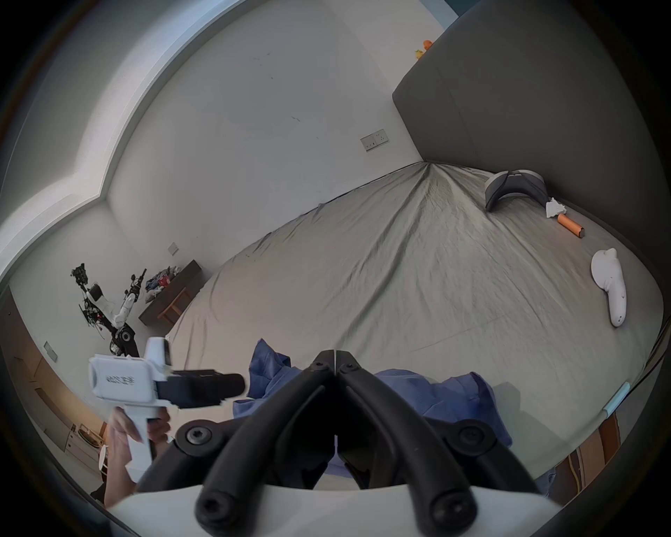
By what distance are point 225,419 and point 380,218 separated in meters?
0.718

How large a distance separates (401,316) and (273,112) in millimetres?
1483

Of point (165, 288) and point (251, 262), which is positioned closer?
point (251, 262)

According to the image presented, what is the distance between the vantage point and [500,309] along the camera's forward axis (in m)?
0.211

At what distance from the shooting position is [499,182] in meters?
0.309

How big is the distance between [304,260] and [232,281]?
0.578 metres

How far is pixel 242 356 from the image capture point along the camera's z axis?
1.434 ft

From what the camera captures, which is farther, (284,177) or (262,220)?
(262,220)

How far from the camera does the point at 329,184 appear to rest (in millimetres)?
1339

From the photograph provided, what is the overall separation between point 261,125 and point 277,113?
143mm

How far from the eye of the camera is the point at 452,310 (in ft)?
0.854

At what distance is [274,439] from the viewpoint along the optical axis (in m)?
0.043

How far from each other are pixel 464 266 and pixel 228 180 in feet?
5.400

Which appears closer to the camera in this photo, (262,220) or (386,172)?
(386,172)

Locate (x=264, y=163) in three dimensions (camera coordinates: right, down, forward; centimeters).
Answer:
(-52.3, -77.4, 126.4)

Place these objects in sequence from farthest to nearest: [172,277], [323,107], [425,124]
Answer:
[172,277] → [323,107] → [425,124]

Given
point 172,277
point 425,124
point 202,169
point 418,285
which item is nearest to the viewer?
point 418,285

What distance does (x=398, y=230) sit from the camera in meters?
0.533

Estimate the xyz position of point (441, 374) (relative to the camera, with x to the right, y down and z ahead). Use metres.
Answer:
(0.131, 0.131, 0.200)

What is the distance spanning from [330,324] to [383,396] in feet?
1.078

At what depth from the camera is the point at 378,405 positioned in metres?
0.058

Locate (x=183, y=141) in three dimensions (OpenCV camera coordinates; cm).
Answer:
(-127.8, -107.5, 110.7)

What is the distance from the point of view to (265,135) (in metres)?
1.150
